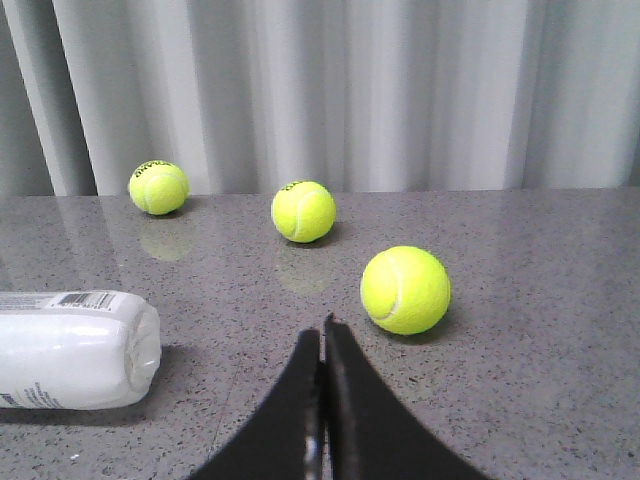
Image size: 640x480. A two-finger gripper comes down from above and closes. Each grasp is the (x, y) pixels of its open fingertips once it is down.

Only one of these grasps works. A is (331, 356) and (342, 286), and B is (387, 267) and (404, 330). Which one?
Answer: B

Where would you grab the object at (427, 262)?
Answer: [[354, 295], [456, 291]]

